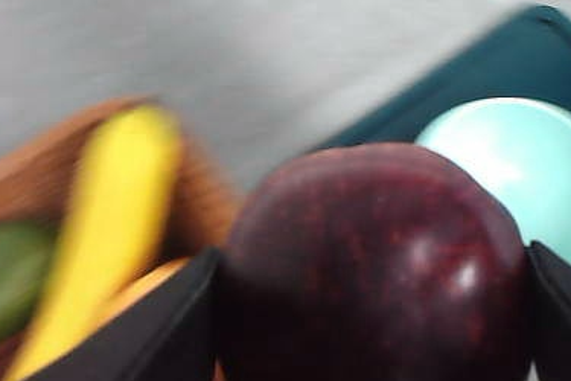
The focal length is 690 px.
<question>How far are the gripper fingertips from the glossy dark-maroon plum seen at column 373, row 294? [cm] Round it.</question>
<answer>Estimated at 2 cm.</answer>
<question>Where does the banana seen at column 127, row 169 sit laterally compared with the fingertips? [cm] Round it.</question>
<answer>Should be 13 cm to the left.</answer>
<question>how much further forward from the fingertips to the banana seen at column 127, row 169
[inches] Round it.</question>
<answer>Looks like 9 in.</answer>
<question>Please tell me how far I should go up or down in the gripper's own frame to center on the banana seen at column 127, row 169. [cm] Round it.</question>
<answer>You'd move 9 cm down.</answer>
